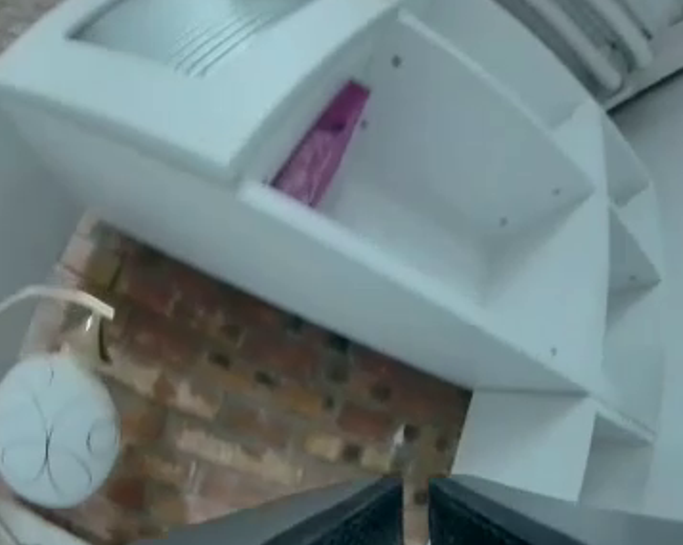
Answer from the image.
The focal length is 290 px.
lens-to-point at column 425, row 329 distance:
275 mm.
the point at column 448, row 297-the point at column 576, row 261 closer to camera:
The point at column 448, row 297.
camera depth of the point at column 678, row 308:
428 mm.
camera-to-point at column 548, row 404 distance:
287 mm.
the point at column 525, row 360 depth:
236 mm.
lens-to-point at column 341, row 245 distance:
207 mm.
